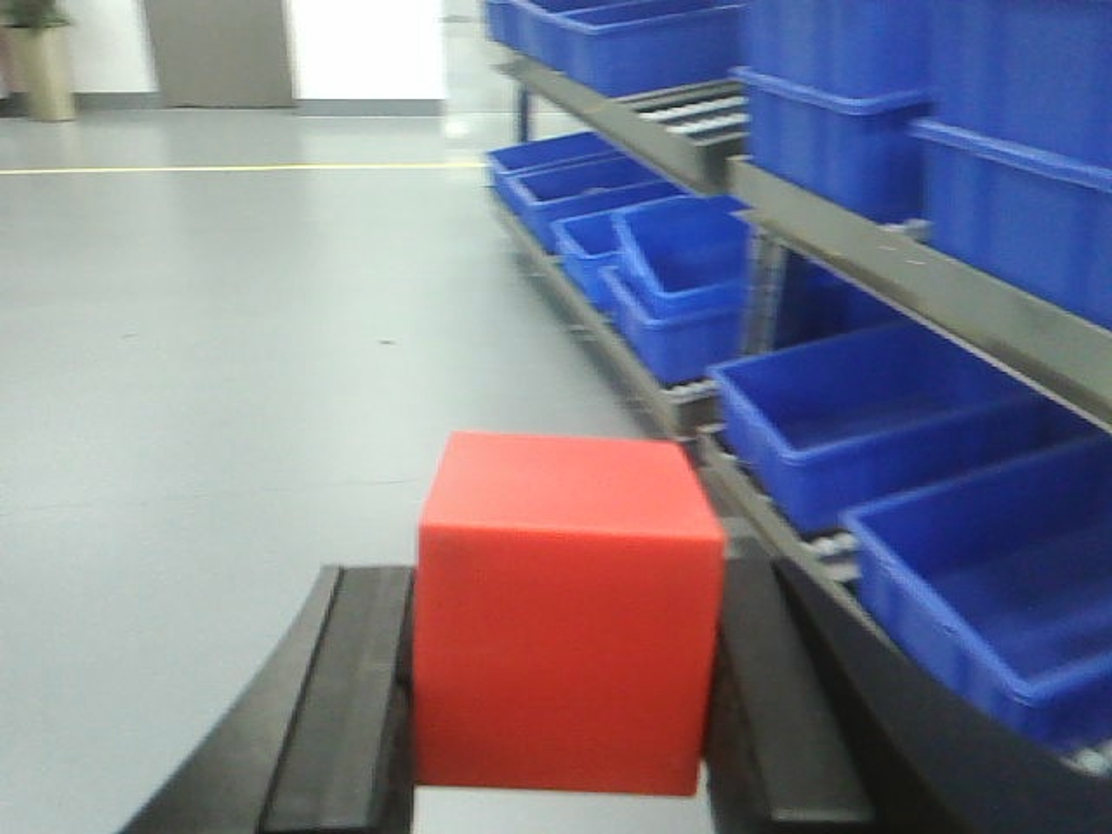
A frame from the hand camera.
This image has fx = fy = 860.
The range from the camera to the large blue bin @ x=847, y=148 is 1.129 metres.
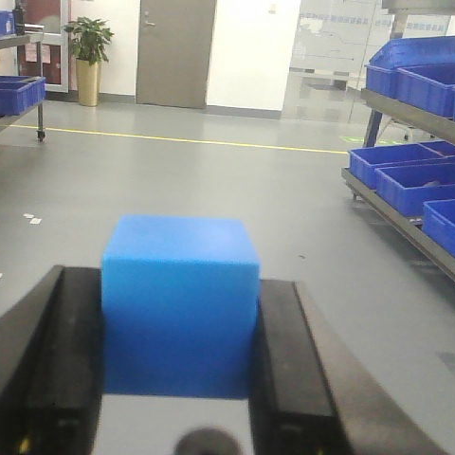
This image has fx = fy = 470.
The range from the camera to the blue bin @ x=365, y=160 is 2.772 metres.
